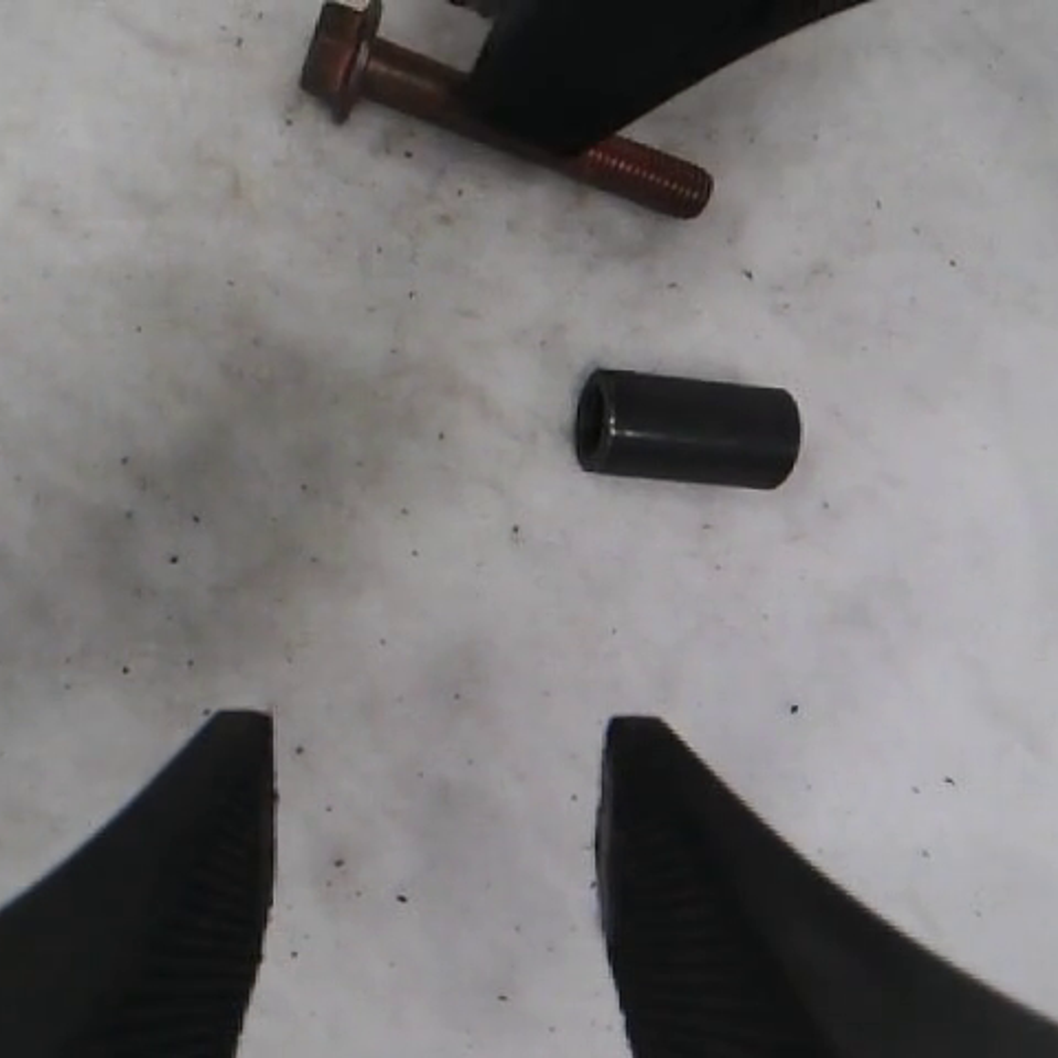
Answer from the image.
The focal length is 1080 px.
### A speaker who always confuses left and right asks for 'the right one' of the bolt at 382,73 and the short black sleeve at 688,430 in this picture. Which do they actually want, the short black sleeve at 688,430 or the bolt at 382,73?
the bolt

### To bring the short black sleeve at 688,430 horizontally closer to the bolt at 382,73, is moving it rightward in the image the wrong way?
yes

### If the items were listed from top to bottom as they appear in the image, would the short black sleeve at 688,430 come before the bolt at 382,73?
no

